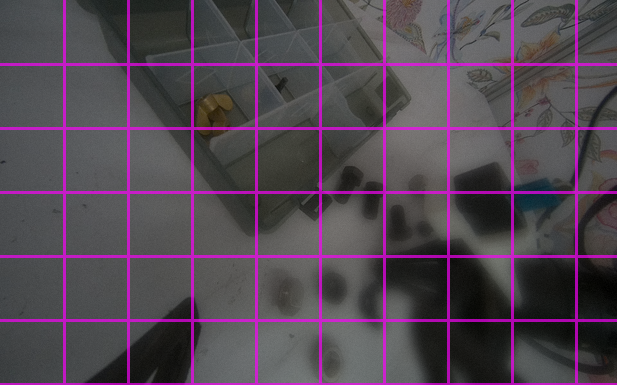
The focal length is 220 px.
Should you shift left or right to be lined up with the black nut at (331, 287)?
right
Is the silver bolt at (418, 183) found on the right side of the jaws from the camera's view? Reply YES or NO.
YES
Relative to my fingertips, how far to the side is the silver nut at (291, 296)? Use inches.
0.4 to the left
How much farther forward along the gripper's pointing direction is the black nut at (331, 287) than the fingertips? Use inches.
3.1
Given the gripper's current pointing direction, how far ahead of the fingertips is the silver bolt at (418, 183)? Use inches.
8.9
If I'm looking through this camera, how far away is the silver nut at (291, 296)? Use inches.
6.6
